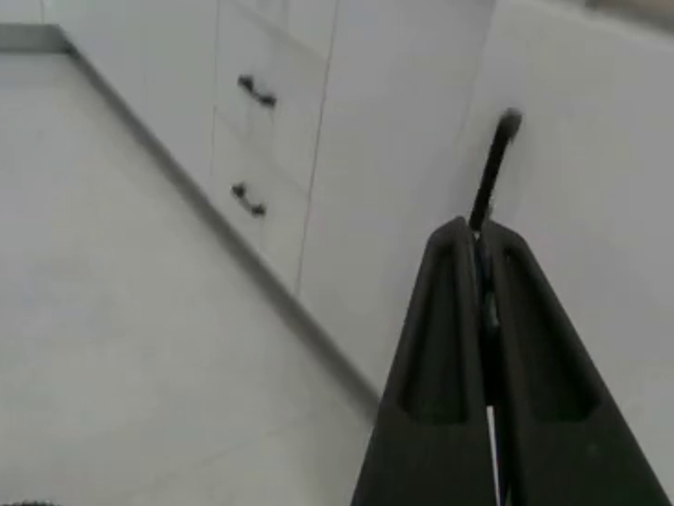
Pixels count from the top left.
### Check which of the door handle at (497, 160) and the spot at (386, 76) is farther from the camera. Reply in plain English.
Of the door handle at (497, 160) and the spot at (386, 76), the one sitting further away is the spot at (386, 76).

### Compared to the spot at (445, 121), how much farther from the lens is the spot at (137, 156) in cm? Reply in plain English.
Along the viewing axis, the spot at (137, 156) lies beyond the spot at (445, 121) by 91.3cm.

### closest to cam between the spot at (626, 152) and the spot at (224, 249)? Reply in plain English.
Checking the spot at (626, 152) against the spot at (224, 249), the one with less depth is the spot at (626, 152).

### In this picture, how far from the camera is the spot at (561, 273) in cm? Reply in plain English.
Along the camera's viewing axis, the spot at (561, 273) is 59.7cm out.

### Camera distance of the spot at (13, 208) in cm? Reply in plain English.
Seen from the camera, the spot at (13, 208) lies at a depth of 143.6cm.

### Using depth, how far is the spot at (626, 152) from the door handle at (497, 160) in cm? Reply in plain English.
The real-world distance between the spot at (626, 152) and the door handle at (497, 160) is approximately 14.9cm.

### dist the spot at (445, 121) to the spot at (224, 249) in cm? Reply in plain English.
The direct distance between the spot at (445, 121) and the spot at (224, 249) works out to 71.6cm.

